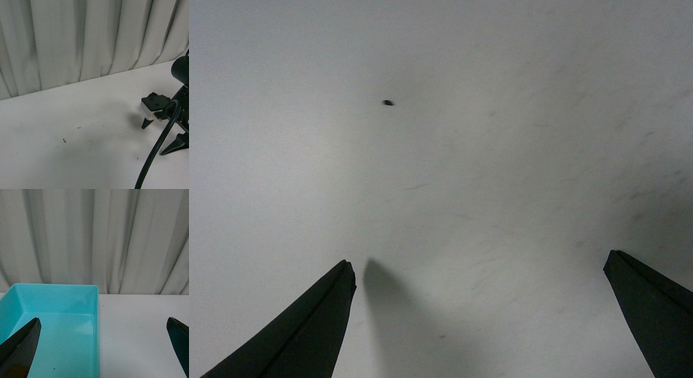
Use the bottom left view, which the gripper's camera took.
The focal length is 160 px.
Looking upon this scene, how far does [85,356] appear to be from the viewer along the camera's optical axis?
0.354 m

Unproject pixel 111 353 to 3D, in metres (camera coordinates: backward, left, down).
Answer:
(-0.367, -0.039, 0.165)

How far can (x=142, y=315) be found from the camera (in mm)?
492

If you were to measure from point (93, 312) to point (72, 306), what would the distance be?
0.223 feet

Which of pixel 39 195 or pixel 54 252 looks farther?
pixel 54 252

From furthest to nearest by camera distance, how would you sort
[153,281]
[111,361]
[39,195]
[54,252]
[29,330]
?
[153,281]
[54,252]
[39,195]
[111,361]
[29,330]

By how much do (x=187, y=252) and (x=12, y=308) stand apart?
0.544 meters

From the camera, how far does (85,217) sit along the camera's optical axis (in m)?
0.441

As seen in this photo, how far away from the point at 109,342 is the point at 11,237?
1.328 ft

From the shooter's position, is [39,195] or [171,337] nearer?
[171,337]

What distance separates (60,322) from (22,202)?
338 millimetres

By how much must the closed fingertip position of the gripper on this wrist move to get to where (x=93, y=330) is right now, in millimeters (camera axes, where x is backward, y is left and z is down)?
(-322, 8, 106)

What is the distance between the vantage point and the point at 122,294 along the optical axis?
0.592m

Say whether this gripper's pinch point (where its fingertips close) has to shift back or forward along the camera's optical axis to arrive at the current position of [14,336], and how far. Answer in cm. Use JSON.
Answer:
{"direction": "back", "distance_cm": 2.5}

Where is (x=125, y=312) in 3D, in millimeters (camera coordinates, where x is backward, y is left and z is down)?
(-499, -98, 91)

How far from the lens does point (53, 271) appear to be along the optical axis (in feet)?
1.693

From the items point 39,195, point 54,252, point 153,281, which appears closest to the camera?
point 39,195

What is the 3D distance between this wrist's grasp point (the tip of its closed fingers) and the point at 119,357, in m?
0.301

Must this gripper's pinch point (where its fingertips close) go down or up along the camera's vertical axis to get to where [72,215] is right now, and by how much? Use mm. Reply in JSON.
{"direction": "up", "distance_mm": 210}

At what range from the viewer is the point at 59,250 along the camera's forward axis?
477 mm

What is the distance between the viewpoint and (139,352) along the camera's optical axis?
0.375 meters

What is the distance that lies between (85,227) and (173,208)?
24.0cm

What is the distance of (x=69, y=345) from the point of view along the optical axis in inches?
14.88

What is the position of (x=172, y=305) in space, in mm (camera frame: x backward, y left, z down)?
(-544, -266, 73)

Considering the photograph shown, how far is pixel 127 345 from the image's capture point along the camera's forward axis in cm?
39.0

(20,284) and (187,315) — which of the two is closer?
(20,284)

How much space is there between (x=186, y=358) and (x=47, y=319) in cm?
42.0
